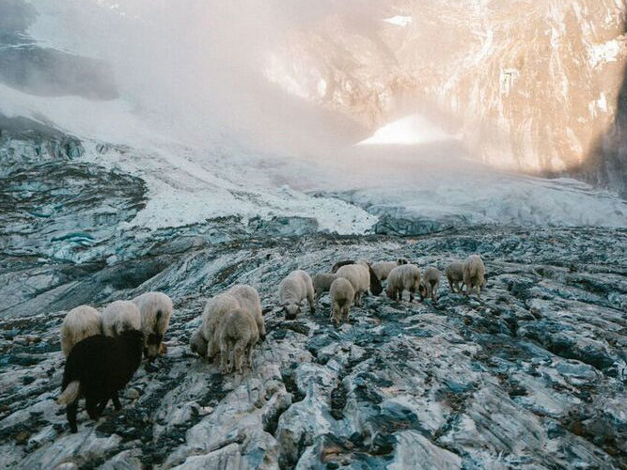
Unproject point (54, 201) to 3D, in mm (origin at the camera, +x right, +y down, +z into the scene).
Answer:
(-31679, -4086, 49166)

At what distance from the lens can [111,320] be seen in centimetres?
868

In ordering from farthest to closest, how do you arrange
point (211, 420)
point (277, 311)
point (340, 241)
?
1. point (340, 241)
2. point (277, 311)
3. point (211, 420)

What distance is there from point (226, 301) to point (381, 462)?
4.57 m

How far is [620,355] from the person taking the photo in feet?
33.0

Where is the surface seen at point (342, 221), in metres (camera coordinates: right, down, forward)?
(3.26, -1.65, 52.96)

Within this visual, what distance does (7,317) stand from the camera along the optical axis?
2414 centimetres

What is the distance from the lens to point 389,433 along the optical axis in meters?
6.29

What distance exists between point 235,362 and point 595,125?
87.6 meters

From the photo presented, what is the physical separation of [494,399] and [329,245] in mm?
26839

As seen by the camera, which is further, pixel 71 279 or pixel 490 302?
pixel 71 279

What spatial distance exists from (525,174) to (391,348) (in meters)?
83.3

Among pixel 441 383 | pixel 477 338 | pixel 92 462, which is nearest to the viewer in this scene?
pixel 92 462

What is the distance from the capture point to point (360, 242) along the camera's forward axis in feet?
118

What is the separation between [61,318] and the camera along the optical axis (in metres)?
17.4

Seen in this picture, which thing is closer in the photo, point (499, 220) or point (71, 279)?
point (71, 279)

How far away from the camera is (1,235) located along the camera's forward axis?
39.7 meters

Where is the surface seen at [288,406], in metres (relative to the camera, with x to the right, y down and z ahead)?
(-0.45, 2.84, 7.11)

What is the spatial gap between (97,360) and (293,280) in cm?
734

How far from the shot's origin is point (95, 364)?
615 cm

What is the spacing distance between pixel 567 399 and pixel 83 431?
8.03 m

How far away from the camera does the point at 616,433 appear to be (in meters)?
7.12

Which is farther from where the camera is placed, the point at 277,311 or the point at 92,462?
the point at 277,311
